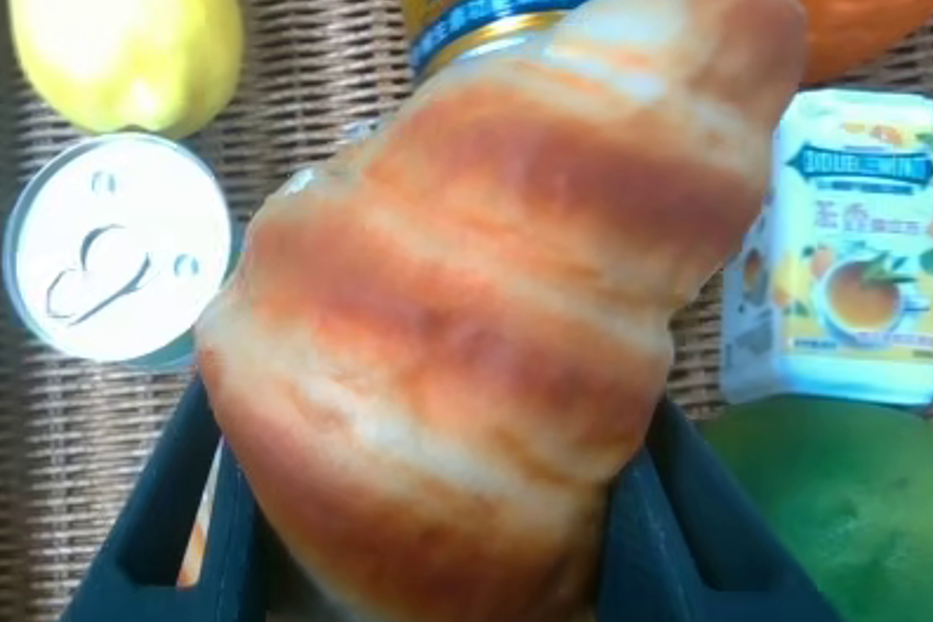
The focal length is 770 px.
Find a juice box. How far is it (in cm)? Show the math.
Location: (837, 248)
Edges: (831, 397), (839, 91)
Size in pixels = sqrt((839 - 831)^2 + (397 - 91)^2) = 306 px
True size: about 8.0 cm
Distance from the camera = focal length * true size / size in pixels = 770 * 8.0 / 306 = 20.1 cm
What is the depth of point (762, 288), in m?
0.200
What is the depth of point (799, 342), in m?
0.189
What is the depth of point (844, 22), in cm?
19.5
